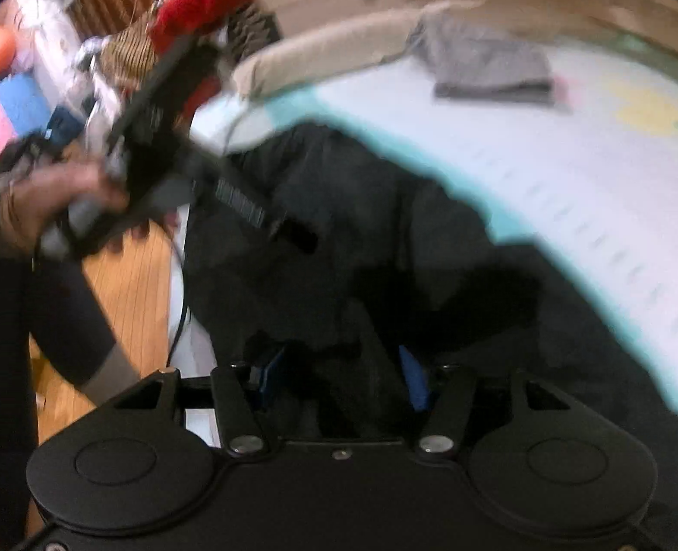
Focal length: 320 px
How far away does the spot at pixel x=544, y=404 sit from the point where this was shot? 6.9 cm.
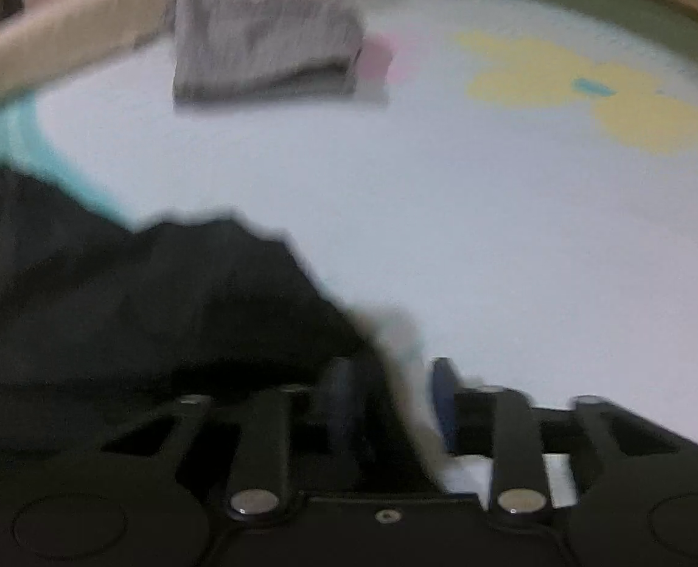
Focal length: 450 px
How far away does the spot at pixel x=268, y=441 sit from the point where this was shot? 7.5 cm.
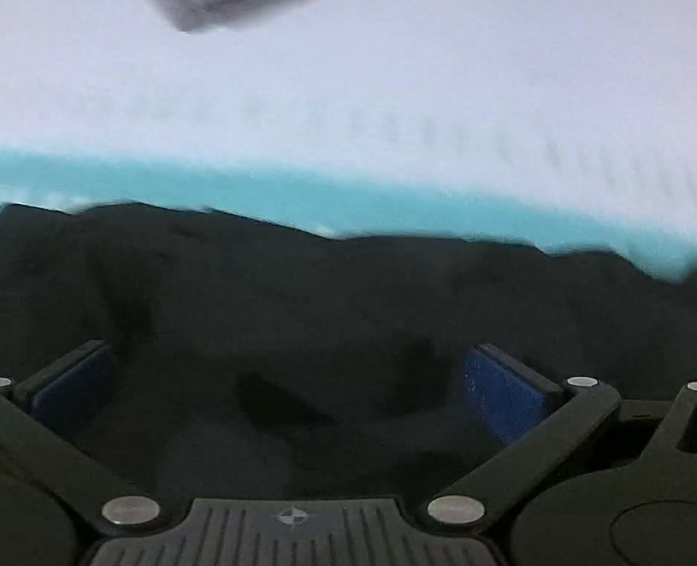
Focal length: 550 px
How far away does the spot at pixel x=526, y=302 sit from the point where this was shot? 19.6 cm.
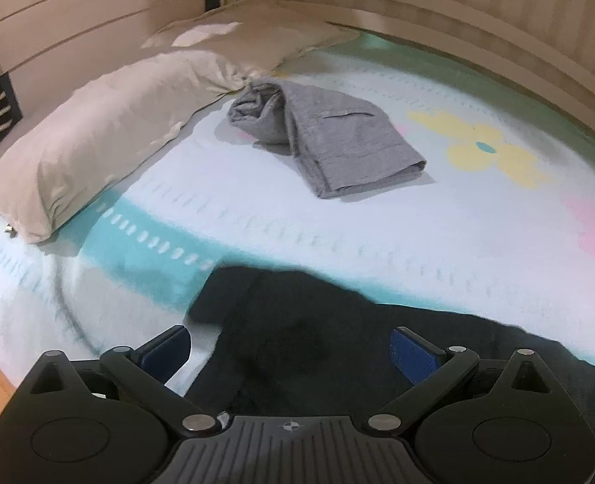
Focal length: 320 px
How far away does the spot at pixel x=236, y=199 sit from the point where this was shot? 38.8 cm.
